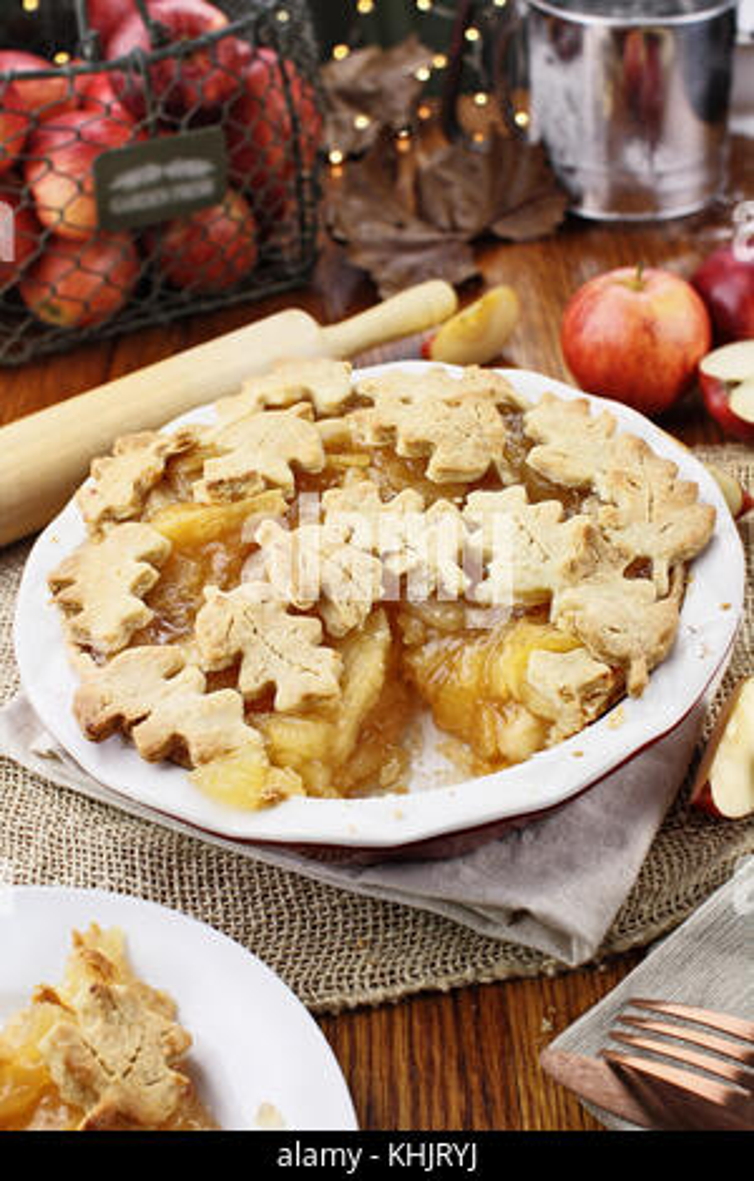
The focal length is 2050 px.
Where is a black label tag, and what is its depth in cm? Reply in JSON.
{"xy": [162, 179], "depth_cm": 100.7}
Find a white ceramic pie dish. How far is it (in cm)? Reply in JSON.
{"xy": [423, 800], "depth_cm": 71.6}
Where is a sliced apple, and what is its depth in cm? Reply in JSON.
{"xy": [476, 330], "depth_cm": 100.2}
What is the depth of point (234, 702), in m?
0.735
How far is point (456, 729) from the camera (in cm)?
77.6
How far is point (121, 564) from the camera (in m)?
0.783
